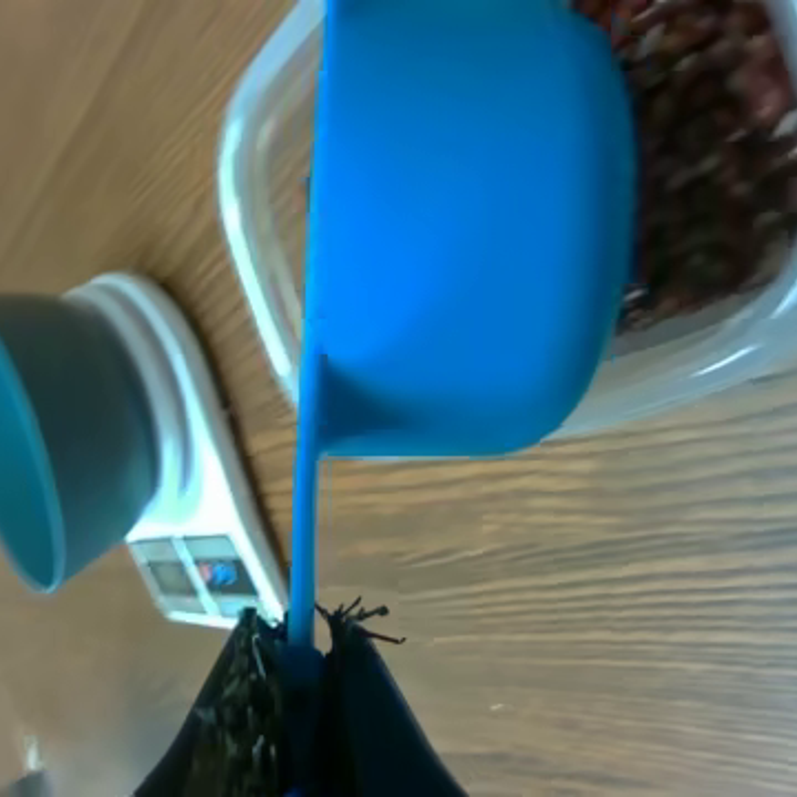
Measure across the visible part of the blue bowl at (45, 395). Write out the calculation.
True size ≈ 13.9 cm
Opposite edges: (9, 295), (97, 557)
Size in the image = √((97 - 9)² + (557 - 295)²) = 276 px
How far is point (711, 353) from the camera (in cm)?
12.8
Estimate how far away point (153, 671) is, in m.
0.587
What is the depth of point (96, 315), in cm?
38.5
